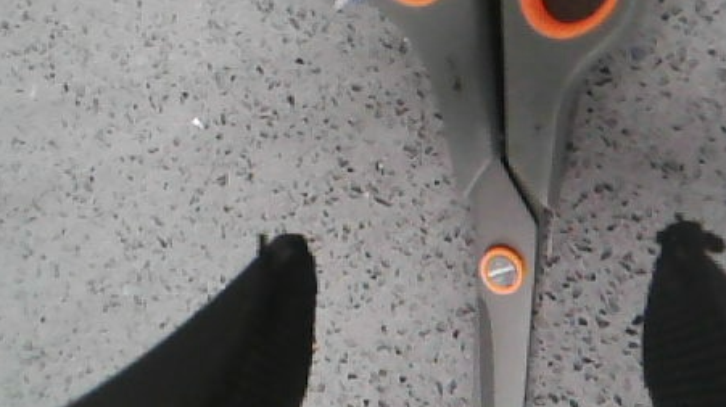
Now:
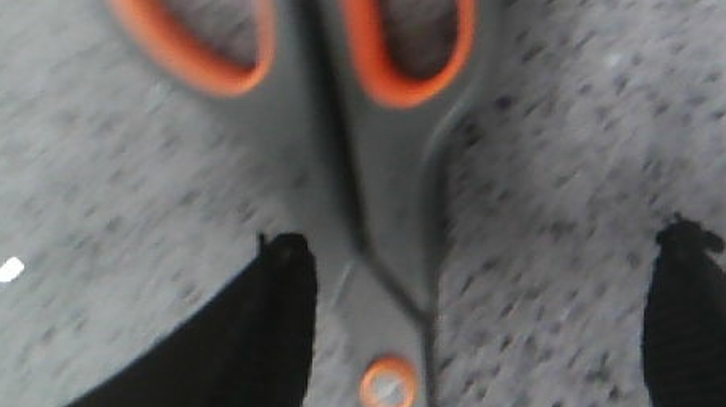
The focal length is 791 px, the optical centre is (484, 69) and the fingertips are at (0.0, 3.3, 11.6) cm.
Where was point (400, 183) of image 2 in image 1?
[539, 103]
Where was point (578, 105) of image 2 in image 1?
[704, 64]
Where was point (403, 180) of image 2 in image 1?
[542, 102]
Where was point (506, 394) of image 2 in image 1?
[598, 298]
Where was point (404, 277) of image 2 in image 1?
[529, 183]
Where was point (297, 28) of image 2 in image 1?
out of view
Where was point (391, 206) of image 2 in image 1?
[529, 121]
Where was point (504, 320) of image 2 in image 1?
[608, 235]
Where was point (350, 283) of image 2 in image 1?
[483, 179]
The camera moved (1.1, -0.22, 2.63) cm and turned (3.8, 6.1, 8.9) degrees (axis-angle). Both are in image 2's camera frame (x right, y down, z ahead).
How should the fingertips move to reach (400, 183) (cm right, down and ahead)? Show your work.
Match in image 1: (539, 103)
Lens distortion: small
Without the rotation = (539, 103) rotated by (-3.8, -6.1, -8.9) degrees = (464, 153)
Parallax in x = 464 − 400 = 64 px
Pixels from centre = 464 − 484 = -20 px
Depth = (focal length × move right − pixels from centre × move ahead) ÷ parallax = (791 × 1.1 − (-20) × 2.63) ÷ 64 = (870.1 − (-52.6)) ÷ 64 = 922.7 ÷ 64 = 14.4 cm
Right of the camera = (x − centre x) × depth ÷ focal length = (400 − 484) × 14.4 ÷ 791 = -1.5 cm
Down from the camera = (y − centre y) × depth ÷ focal length = (183 − 69) × 14.4 ÷ 791 = 2.1 cm
From the fingertips = (right, down, depth) − fingertips = (-1.5, 2.1, 14.4) − (0.0, 3.3, 11.6) = (-1.5, -1.2, 2.8) cm
Between the fingers? no
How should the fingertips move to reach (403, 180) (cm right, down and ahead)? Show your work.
Match in image 1: (542, 102)
Lens distortion: small
Without the rotation = (542, 102) rotated by (-3.8, -6.1, -8.9) degrees = (467, 152)
Parallax in x = 467 − 403 = 64 px
Pixels from centre = 467 − 484 = -17 px
Depth = (focal length × move right − pixels from centre × move ahead) ÷ parallax = (791 × 1.1 − (-17) × 2.63) ÷ 64 = (870.1 − (-44.71)) ÷ 64 = 914.81 ÷ 64 = 14.3 cm
Right of the camera = (x − centre x) × depth ÷ focal length = (403 − 484) × 14.3 ÷ 791 = -1.5 cm
Down from the camera = (y − centre y) × depth ÷ focal length = (180 − 69) × 14.3 ÷ 791 = 2.0 cm
From the fingertips = (right, down, depth) − fingertips = (-1.5, 2.0, 14.3) − (0.0, 3.3, 11.6) = (-1.5, -1.3, 2.7) cm
Between the fingers? no
